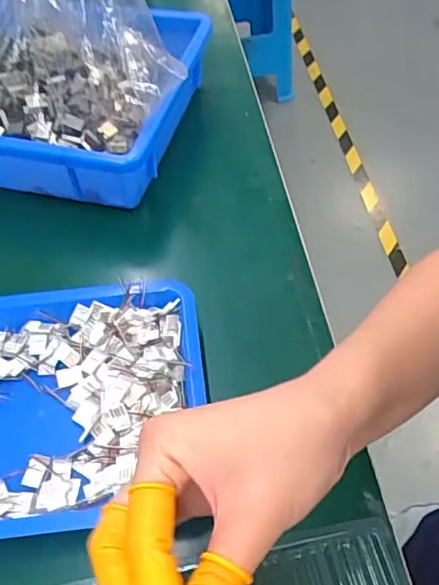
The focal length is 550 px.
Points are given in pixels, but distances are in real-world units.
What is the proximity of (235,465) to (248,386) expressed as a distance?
0.187 m

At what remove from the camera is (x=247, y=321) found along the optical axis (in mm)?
422

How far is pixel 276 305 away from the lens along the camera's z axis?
1.396ft

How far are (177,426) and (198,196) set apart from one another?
335mm

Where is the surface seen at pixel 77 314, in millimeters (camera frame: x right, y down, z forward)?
(-103, 16, 399)

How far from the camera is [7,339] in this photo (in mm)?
395

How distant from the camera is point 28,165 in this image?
464 millimetres

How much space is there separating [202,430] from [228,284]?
0.244m

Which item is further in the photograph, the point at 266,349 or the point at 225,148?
the point at 225,148

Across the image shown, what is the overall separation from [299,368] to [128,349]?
121mm

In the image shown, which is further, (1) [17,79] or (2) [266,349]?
(1) [17,79]

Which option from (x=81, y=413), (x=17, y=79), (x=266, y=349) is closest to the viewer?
(x=81, y=413)

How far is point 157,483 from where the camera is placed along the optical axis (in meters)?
0.201

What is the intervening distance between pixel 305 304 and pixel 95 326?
0.157 meters

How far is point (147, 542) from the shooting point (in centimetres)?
18.9

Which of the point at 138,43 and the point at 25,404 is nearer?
the point at 25,404

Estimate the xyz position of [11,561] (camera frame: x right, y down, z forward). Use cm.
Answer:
(-12.5, 16.2, 31.9)

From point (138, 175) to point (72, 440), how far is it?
0.218 meters

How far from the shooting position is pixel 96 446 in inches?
13.37

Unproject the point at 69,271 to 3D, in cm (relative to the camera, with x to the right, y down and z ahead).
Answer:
(-13.6, -1.8, 49.8)

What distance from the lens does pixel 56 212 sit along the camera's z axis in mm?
504

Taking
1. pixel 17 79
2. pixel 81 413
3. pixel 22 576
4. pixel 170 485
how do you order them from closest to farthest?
pixel 170 485 → pixel 22 576 → pixel 81 413 → pixel 17 79

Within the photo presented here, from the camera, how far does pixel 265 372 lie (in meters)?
0.393
